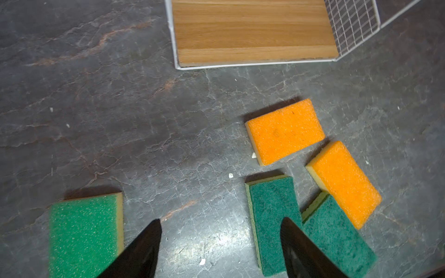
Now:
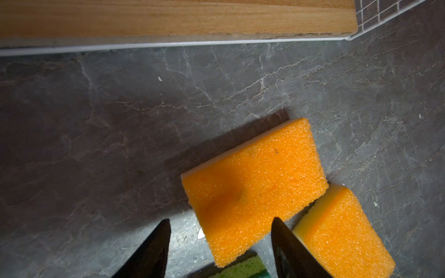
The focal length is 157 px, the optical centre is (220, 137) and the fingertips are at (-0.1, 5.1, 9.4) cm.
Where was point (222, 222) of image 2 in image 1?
[266, 143]
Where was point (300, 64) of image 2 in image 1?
[305, 74]
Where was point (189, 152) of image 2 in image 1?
[248, 113]
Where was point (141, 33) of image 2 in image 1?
[232, 60]
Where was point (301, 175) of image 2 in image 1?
[308, 127]
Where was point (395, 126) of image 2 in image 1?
[377, 113]
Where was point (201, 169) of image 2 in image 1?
[255, 118]
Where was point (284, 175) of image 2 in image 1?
[298, 126]
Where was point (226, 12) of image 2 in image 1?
[266, 50]
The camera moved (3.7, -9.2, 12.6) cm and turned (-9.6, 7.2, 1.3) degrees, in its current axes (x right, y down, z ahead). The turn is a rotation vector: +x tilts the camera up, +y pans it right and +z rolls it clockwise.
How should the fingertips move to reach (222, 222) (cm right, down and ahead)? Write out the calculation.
In image 1: (266, 143)
Lens distortion: small
Corrected for the turn = (266, 143) rotated by (9.6, -7.2, -1.3) degrees = (245, 116)
Parallax in y = 116 - 222 = -106 px
Pixels from centre = 116 - 137 = -21 px
Depth = (focal length · move down - pixels from centre · move ahead) / parallax = (157 · (-9.2) - (-21) · 12.6) / (-106) = (-1444.4 - (-264.6)) / (-106) = -1179.8 / (-106) = 11.1 cm
Right of the camera ≈ 0.1 cm
Down from the camera ≈ 5.6 cm
Offset = (right, down, depth) - fingertips = (0.1, 5.6, 11.1) - (-0.1, 5.1, 9.4) = (0.2, 0.5, 1.7) cm
Is that point where the fingertips would close? maybe
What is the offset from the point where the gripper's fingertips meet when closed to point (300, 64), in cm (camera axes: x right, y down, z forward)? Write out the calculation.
In image 1: (305, 74)
Lens distortion: small, but non-square pixels can throw off triangulation
Estimated depth ≈ 15.9 cm
Right of the camera ≈ 8.1 cm
Down from the camera ≈ -6.9 cm
Offset = (right, down, depth) - fingertips = (8.1, -6.9, 15.9) - (-0.1, 5.1, 9.4) = (8.2, -12.0, 6.5) cm
Is that point where the fingertips would close? no
